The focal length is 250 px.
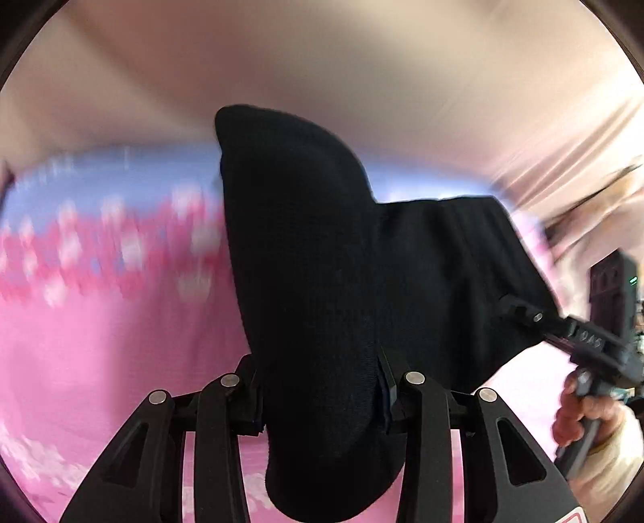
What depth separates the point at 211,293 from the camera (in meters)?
0.22

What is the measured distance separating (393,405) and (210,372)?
17.4 centimetres

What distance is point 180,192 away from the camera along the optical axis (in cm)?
25.2

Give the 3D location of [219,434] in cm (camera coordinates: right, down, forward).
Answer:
(-2.6, 4.0, 4.7)

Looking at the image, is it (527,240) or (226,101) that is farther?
(527,240)

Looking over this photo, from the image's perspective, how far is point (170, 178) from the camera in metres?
0.26

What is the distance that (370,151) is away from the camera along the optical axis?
0.29m

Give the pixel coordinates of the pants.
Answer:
(306, 262)

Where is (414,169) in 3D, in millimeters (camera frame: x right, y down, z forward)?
(138, -152, 339)

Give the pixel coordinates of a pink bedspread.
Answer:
(101, 342)

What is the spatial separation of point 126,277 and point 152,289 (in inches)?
1.42

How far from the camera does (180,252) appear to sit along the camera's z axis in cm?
22.4

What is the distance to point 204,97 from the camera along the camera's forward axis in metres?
0.18

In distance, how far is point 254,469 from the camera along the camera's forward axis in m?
0.16

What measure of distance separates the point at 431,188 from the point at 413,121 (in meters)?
0.17

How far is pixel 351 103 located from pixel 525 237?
0.50 m

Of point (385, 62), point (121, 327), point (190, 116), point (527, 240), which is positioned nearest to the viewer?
point (385, 62)

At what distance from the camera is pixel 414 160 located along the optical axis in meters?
0.30

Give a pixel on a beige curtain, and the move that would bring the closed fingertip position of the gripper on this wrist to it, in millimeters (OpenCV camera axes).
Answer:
[322, 60], offset (0, -197, 12)

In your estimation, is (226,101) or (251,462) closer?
(251,462)
